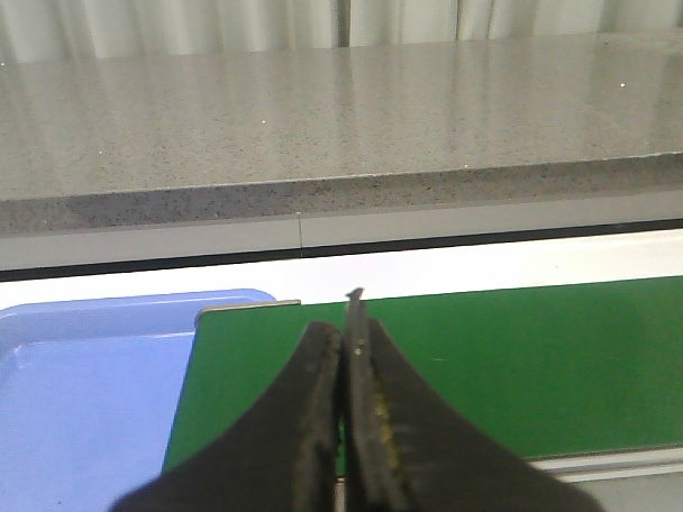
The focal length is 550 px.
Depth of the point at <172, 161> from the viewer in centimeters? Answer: Close to 61.0 cm.
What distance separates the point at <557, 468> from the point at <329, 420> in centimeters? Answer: Approximately 27.4 cm.
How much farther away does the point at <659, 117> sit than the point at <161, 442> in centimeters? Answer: That's about 28.4 cm.
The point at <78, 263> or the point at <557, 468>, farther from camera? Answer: The point at <78, 263> lies farther out.
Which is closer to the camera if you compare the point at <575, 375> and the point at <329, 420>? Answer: That would be the point at <329, 420>.
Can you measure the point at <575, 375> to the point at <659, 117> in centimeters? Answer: 48.1 cm or so.
